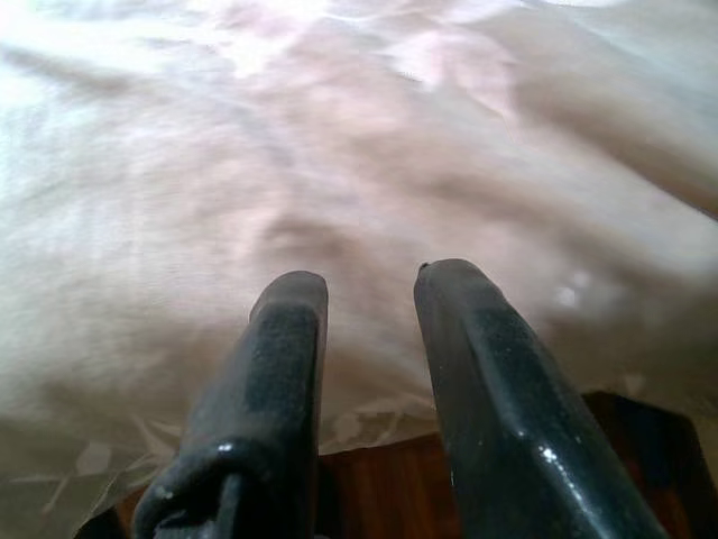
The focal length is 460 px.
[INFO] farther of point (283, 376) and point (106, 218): point (106, 218)
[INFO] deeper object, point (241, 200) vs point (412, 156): point (412, 156)
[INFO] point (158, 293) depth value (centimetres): 13
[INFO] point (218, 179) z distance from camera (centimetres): 14
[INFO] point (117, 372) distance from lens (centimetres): 13
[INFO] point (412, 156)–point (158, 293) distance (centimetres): 9
